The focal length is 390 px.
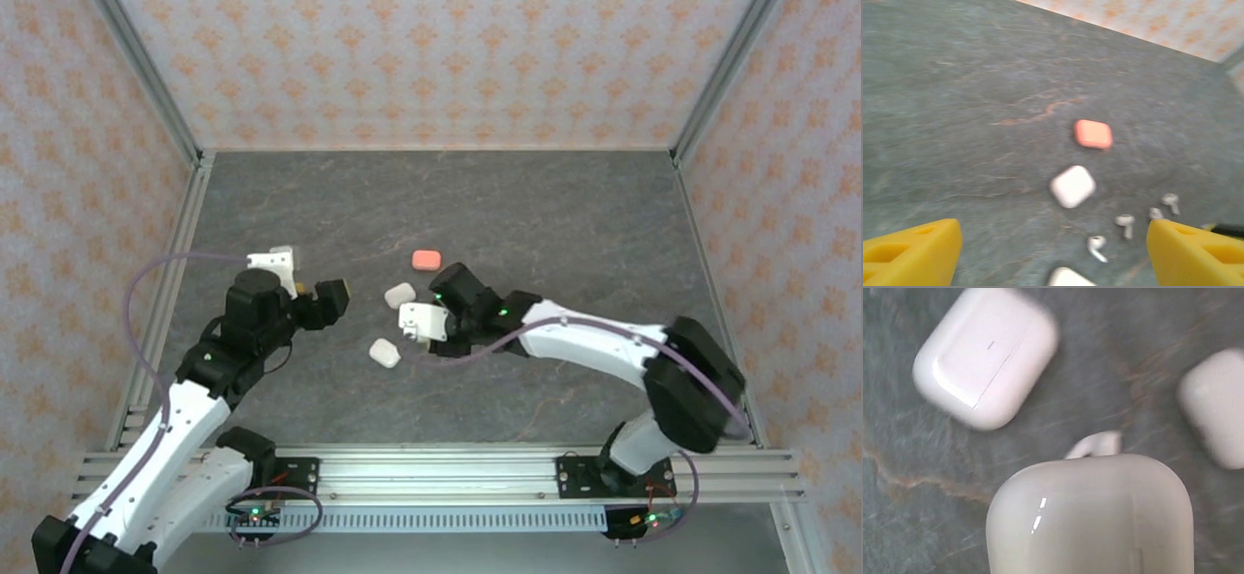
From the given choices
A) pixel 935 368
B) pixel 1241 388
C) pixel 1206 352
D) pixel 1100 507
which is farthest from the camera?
pixel 1206 352

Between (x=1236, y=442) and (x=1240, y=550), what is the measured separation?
62 millimetres

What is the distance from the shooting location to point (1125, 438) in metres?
0.194

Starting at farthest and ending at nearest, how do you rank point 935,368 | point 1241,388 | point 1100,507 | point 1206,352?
1. point 1206,352
2. point 1241,388
3. point 935,368
4. point 1100,507

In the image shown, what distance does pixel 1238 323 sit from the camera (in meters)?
0.222

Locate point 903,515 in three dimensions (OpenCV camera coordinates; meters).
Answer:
(-0.061, 0.035, 0.166)

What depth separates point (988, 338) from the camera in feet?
0.543

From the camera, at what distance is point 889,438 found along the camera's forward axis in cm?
16.9

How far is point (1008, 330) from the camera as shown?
0.168 meters

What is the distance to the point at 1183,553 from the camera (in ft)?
0.250

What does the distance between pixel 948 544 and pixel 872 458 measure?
47 mm

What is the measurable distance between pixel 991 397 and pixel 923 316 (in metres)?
0.050

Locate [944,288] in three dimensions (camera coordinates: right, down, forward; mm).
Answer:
(-47, -63, 184)

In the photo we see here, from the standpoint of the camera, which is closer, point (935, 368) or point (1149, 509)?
point (1149, 509)

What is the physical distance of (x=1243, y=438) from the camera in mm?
190

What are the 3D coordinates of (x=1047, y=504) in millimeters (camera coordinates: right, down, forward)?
(-1, 14, 76)

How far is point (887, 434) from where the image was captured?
16.9 centimetres

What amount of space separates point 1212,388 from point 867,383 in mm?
156

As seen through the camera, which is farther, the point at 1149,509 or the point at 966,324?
the point at 966,324

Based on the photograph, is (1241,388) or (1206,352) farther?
(1206,352)

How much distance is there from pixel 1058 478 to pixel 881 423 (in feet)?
0.380

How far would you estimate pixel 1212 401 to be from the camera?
7.44 inches

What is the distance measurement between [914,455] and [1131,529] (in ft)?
0.396
